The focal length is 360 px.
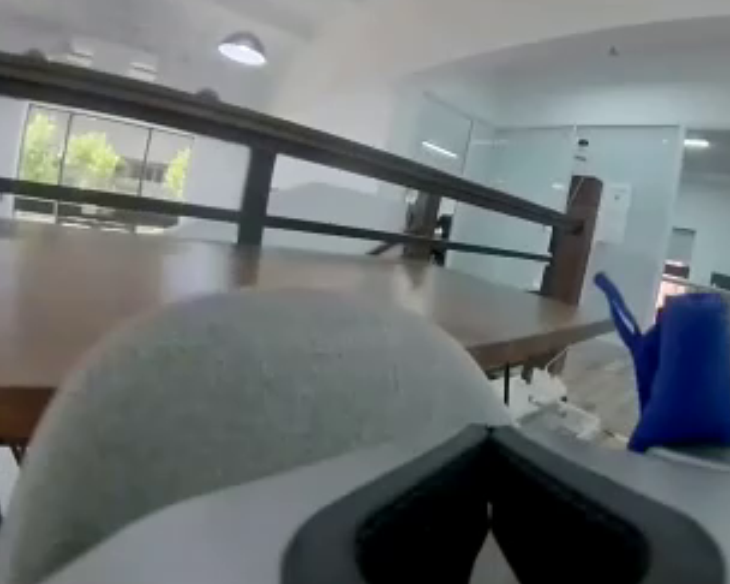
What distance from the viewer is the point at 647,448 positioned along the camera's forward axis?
0.364 feet

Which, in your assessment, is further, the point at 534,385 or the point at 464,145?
the point at 464,145

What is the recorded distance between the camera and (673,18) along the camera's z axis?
1.058m

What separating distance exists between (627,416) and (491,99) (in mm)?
4128

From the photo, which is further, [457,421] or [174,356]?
[457,421]

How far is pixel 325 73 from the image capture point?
448.7 centimetres

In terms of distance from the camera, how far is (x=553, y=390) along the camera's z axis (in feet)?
5.658

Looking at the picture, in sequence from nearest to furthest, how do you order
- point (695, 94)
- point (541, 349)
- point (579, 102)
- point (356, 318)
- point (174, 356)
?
point (174, 356), point (356, 318), point (541, 349), point (695, 94), point (579, 102)

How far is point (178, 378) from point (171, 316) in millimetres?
31

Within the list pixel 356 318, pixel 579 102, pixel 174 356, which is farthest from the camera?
pixel 579 102

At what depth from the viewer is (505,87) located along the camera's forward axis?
402.7 centimetres

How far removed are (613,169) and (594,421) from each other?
3.227m

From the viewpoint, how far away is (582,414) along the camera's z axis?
1103mm

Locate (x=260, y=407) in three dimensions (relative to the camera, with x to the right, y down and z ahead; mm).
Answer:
(-58, 63, 203)

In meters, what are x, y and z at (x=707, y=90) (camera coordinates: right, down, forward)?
(3.080, -1.900, 2.074)

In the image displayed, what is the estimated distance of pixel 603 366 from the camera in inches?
96.03

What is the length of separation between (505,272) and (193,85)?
5.632 m

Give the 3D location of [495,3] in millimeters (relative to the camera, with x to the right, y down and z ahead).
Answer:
(846, -2158, 2093)

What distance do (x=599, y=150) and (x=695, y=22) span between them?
94.44 inches

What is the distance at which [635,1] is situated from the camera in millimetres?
1222

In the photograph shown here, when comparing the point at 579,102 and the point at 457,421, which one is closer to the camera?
the point at 457,421

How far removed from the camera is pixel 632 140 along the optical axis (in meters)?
2.850

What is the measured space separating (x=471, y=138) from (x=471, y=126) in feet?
0.533
